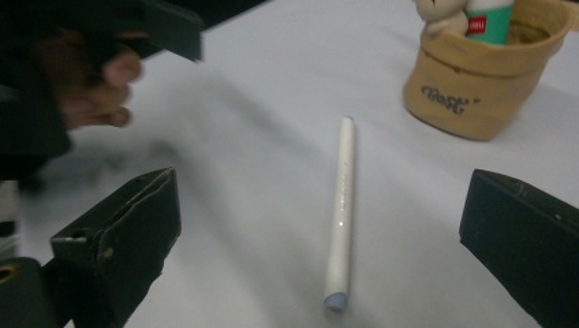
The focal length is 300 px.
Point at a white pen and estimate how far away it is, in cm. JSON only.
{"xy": [342, 208], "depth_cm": 19.1}
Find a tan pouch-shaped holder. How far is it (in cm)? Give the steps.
Position in the image: (486, 75)
Endpoints: (443, 31), (534, 87)
Size in pixels = √((534 − 443)² + (87 − 31)²) = 107 px
Actual size ≈ 6.9 cm
Depth = focal length × actual size ÷ size in pixels = 300 × 6.9 ÷ 107 = 19.3 cm
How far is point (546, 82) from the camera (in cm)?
24.2
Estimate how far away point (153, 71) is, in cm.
36.7
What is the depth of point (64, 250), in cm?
5.5
